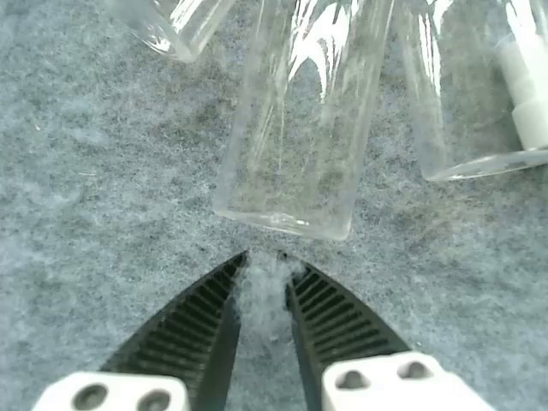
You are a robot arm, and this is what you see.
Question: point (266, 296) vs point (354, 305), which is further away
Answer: Point (266, 296) lies farther out.

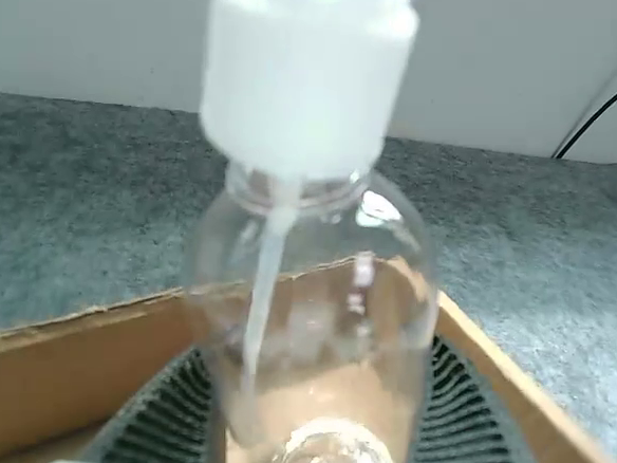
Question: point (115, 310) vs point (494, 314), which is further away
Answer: Point (494, 314) lies farther out.

